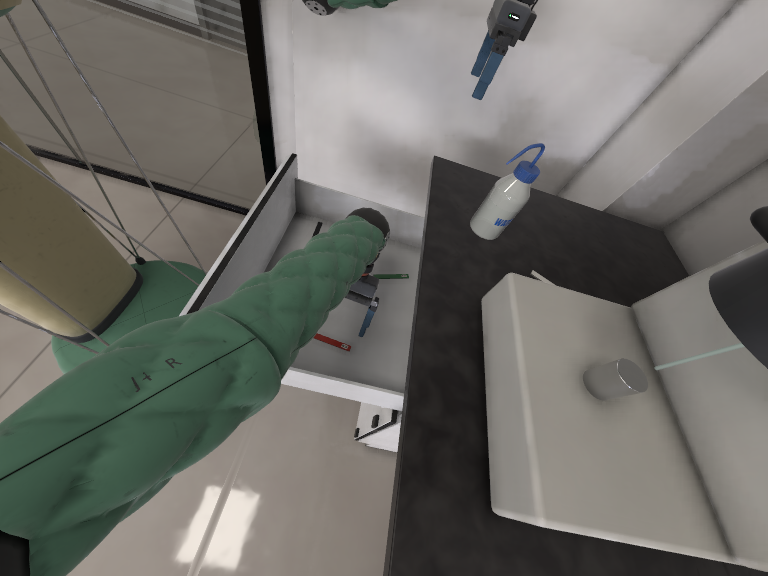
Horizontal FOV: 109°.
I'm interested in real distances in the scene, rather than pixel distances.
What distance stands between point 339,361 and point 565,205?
2.494 feet

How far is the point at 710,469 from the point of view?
318mm

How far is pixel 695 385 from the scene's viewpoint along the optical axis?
1.152 ft

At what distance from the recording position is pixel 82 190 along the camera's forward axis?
1.408 m

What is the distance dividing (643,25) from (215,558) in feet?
6.186

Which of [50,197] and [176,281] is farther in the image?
[176,281]

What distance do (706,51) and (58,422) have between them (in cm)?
123.5

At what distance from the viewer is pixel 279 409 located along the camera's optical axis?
1097 millimetres

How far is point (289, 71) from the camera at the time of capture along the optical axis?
0.920 metres

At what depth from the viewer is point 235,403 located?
0.183 meters

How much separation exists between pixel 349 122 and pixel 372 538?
4.800 feet

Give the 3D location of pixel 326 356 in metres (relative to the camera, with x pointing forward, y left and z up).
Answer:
(0.594, 0.125, -0.148)

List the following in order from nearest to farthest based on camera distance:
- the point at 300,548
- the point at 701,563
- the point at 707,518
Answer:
the point at 707,518, the point at 701,563, the point at 300,548

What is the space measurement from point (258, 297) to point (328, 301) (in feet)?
0.254

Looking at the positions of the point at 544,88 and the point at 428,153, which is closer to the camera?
the point at 544,88

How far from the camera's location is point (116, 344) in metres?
0.161

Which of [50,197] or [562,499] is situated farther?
[50,197]

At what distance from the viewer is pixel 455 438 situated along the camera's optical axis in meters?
0.383

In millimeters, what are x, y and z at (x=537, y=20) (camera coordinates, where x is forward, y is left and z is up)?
(697, -390, 679)

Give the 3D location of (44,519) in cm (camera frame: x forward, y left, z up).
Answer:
(10.9, 13.5, -9.2)

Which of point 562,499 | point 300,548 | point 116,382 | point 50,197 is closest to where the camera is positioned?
point 116,382

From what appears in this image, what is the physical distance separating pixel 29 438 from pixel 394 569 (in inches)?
13.52

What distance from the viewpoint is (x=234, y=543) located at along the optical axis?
2.860 feet
